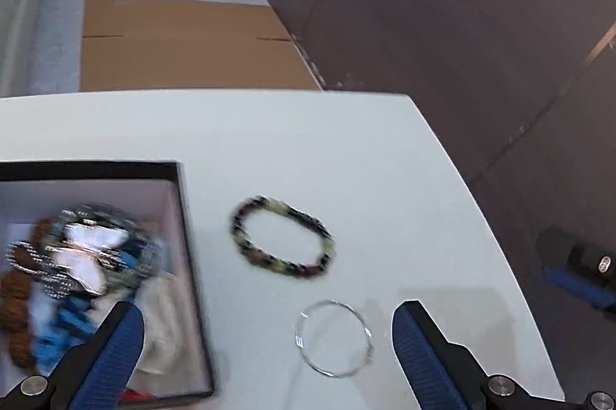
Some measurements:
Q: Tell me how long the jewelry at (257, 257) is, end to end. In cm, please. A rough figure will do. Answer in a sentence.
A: Judging from the image, the jewelry at (257, 257) is about 7 cm long.
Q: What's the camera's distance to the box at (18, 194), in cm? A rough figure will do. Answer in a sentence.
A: Along the camera's viewing axis, the box at (18, 194) is 17 cm out.
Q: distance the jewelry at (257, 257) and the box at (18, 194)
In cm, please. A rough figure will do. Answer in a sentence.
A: The direct distance between the jewelry at (257, 257) and the box at (18, 194) works out to 14 cm.
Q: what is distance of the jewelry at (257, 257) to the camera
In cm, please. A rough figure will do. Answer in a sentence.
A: In this image, the depth of the jewelry at (257, 257) is roughly 24 cm.
